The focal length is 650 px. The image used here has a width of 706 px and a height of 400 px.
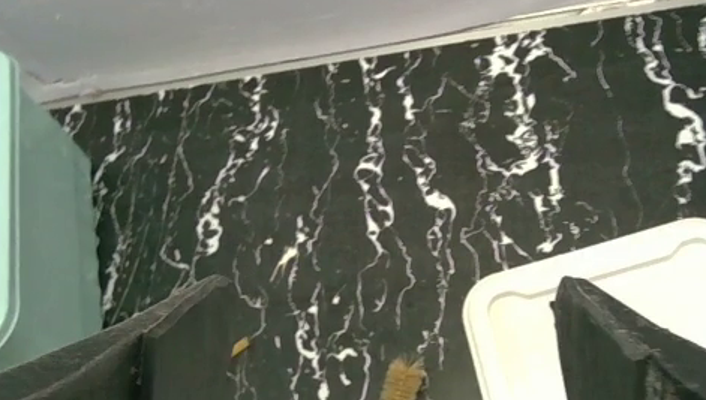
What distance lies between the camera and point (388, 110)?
628 millimetres

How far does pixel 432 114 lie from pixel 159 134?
0.29 m

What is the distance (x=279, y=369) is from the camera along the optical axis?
0.54m

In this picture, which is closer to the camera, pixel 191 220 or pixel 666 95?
pixel 666 95

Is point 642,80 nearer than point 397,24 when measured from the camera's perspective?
Yes

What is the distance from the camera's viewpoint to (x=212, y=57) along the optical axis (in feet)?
2.35

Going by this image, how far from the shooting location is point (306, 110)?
659mm

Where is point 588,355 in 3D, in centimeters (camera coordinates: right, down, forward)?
(4.3, 2.8, 11.4)

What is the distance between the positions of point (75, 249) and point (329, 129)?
0.25 metres

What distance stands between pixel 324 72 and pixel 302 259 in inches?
8.11

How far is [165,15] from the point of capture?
0.68 m

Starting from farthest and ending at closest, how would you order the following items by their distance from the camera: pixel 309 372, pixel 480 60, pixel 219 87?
pixel 219 87 → pixel 480 60 → pixel 309 372

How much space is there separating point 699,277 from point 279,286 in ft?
1.12

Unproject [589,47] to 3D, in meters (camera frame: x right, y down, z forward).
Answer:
(0.223, -0.144, 0.592)

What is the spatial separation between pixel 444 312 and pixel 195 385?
0.41 m

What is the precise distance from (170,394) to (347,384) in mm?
418

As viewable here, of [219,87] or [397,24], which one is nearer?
[397,24]

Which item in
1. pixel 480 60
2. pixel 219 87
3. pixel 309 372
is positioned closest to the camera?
pixel 309 372

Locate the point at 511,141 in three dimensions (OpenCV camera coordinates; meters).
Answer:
(0.143, -0.052, 0.570)

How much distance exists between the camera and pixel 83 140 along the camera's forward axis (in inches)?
28.85

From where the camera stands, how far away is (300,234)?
593 millimetres

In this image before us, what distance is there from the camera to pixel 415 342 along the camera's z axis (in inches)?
20.21

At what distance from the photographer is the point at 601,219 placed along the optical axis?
0.51m
